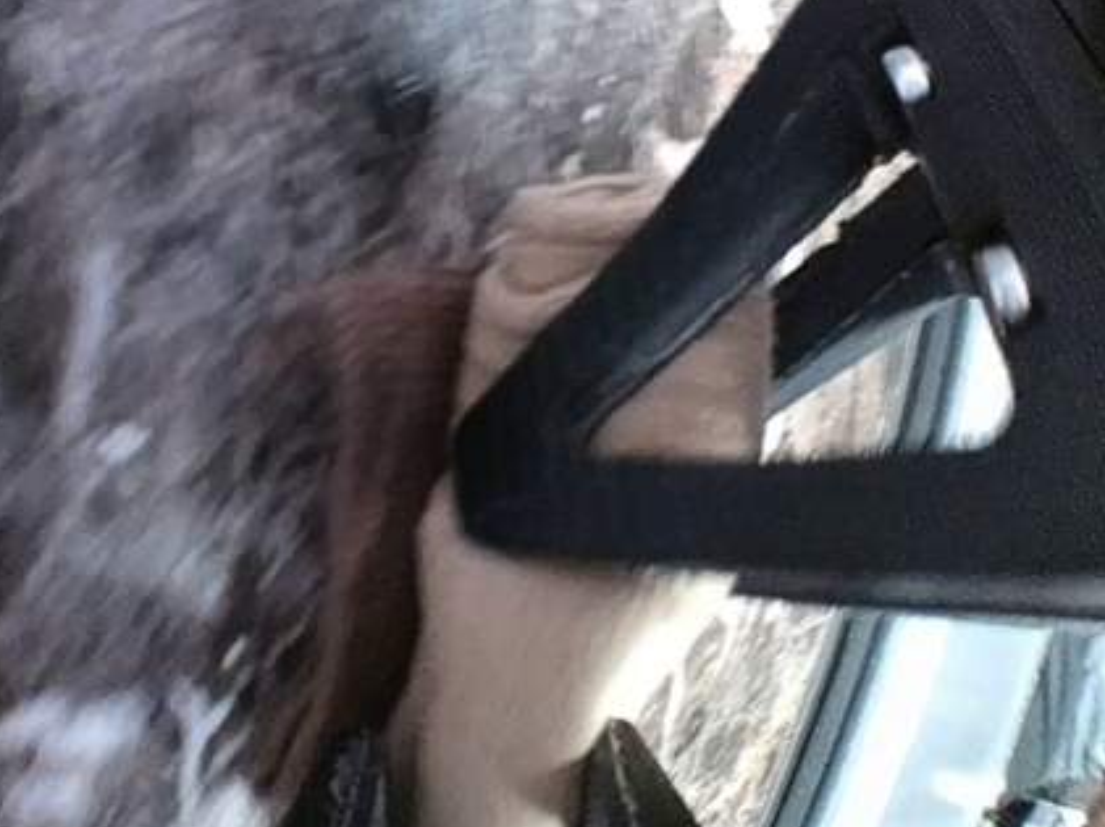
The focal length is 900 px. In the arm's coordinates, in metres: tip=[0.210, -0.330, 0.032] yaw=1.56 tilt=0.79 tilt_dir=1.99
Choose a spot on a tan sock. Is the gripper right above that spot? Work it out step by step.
Tan sock: pixel (526, 676)
Where the gripper would land: (483, 754)
Gap right in the image ~ 0.001 m
Gap up in the image ~ 0.012 m
Image right, in the arm's axes = (cos(yaw), sin(yaw)) = (cos(1.56), sin(1.56)) = (0.011, 1.000)
Image up, in the arm's axes = (-sin(yaw), cos(yaw)) = (-1.000, 0.011)
Move = gap right * image right + gap up * image up = 0.001 * (0.011, 1.000) + 0.012 * (-1.000, 0.011) = (-0.012, 0.001) m
Goal = tip + move = (0.210, -0.330) + (-0.012, 0.001) = (0.198, -0.329) m
Distance to move = sqrt((-0.012)**2 + 0.001**2) = 0.012 m
Lined up (within 0.02 m)? 0.012 < 0.02, so yes
